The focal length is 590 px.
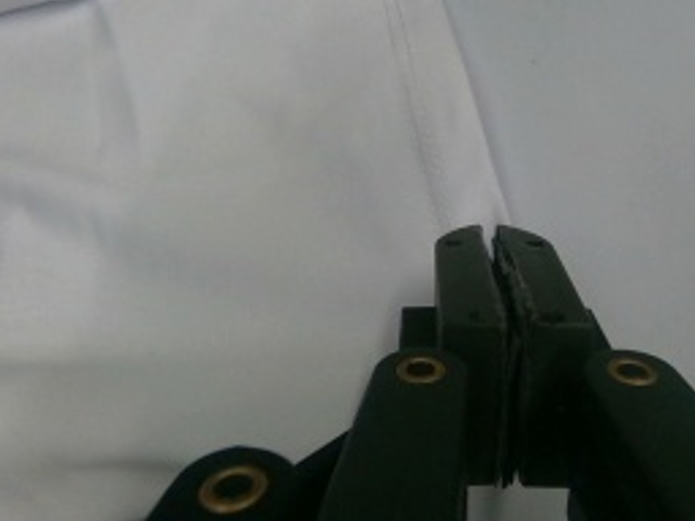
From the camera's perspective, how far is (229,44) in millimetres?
159

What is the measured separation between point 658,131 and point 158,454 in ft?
0.405

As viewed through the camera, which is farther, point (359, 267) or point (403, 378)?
point (359, 267)

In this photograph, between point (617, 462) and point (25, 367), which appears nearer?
point (617, 462)

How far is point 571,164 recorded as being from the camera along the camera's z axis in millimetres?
129

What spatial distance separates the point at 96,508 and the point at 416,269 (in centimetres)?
6.7

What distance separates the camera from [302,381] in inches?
4.21

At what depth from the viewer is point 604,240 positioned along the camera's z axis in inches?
4.72

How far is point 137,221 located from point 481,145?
2.96 inches

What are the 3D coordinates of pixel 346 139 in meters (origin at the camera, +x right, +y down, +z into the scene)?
(0.000, -0.028, 0.136)

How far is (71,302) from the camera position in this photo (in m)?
0.124

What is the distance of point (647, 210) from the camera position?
0.121m

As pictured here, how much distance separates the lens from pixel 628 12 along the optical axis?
0.145 metres

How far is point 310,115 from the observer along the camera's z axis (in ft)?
0.469

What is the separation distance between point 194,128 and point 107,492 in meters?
0.081

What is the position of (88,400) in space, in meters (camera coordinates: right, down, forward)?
(-0.044, 0.024, 0.111)

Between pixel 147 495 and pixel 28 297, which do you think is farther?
pixel 28 297

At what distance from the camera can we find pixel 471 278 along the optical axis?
86mm

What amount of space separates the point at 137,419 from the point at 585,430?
0.248 feet

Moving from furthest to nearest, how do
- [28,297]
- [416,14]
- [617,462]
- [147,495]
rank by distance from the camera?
[416,14] > [28,297] > [147,495] > [617,462]

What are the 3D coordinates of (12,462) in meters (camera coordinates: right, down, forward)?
(-0.055, 0.034, 0.108)

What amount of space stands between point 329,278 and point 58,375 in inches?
2.01

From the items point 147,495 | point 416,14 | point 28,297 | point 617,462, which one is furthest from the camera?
point 416,14
